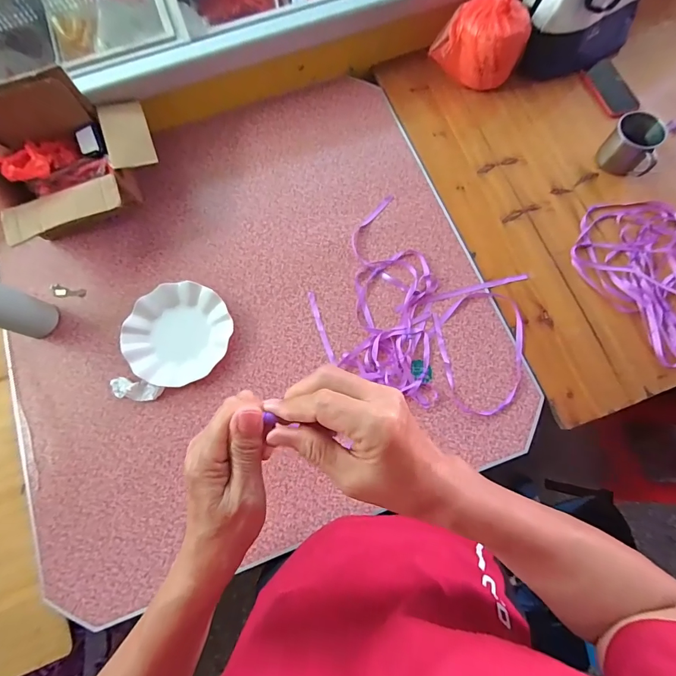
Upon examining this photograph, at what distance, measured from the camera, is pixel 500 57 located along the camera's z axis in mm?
711

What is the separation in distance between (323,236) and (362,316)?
177 mm

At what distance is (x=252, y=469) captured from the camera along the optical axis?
0.256 meters

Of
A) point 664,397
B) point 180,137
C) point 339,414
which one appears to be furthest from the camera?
point 664,397

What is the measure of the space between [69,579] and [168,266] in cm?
52.4

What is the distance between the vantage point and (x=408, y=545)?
384 millimetres

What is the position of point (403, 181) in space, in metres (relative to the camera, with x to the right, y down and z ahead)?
(0.131, -0.312, 0.738)

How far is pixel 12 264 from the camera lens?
0.724 metres

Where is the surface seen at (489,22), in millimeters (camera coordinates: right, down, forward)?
(276, -574, 666)

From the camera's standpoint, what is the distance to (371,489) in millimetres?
242

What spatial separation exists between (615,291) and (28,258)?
3.578 ft

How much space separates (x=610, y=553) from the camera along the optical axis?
10.92 inches

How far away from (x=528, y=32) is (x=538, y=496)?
4.161 ft

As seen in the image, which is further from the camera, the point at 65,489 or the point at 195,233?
the point at 195,233

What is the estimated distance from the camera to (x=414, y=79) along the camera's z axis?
786 mm

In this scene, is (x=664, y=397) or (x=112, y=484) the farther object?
(x=664, y=397)

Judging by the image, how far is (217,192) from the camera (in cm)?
74.2

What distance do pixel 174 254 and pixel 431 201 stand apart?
50.4cm

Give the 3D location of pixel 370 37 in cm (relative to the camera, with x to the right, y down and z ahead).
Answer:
(6.5, -60.8, 74.7)

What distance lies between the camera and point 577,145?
75.5cm

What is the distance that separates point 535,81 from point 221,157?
682 mm

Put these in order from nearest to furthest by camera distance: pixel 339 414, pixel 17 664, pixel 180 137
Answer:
pixel 339 414
pixel 17 664
pixel 180 137
